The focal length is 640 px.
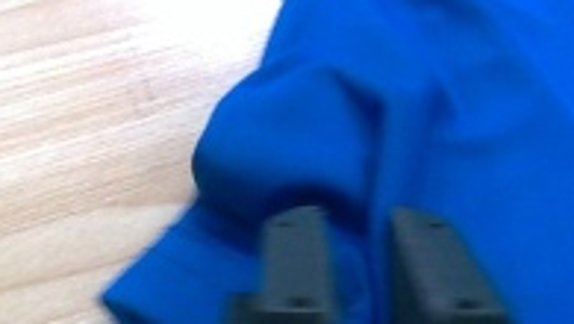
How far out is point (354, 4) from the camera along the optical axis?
155 millimetres

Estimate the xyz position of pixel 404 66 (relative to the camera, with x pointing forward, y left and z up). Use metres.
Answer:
(0.139, -0.025, 0.020)

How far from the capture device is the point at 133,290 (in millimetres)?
100

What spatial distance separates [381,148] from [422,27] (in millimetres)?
43

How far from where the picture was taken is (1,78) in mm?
149

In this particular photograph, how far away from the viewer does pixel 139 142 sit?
136 mm

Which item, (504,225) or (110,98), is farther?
(110,98)

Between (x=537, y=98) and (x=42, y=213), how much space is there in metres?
0.104

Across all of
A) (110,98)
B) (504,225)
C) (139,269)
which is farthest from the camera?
(110,98)

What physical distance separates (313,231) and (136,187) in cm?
4.9

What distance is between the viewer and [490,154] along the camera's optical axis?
0.134m

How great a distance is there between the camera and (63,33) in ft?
0.513

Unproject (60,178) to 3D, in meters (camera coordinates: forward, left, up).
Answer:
(0.132, 0.046, -0.004)

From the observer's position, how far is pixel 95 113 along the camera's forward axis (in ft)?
0.464

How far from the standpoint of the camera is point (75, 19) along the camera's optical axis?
15.9 centimetres

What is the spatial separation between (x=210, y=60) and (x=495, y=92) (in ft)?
0.210

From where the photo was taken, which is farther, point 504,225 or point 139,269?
point 504,225

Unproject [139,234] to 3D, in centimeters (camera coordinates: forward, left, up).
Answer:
(12.0, 2.8, -1.4)

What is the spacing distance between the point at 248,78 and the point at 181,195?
0.104ft

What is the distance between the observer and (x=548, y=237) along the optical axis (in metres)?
0.119

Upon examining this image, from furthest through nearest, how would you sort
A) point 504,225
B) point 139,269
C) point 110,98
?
point 110,98 → point 504,225 → point 139,269

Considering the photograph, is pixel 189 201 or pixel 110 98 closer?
pixel 189 201
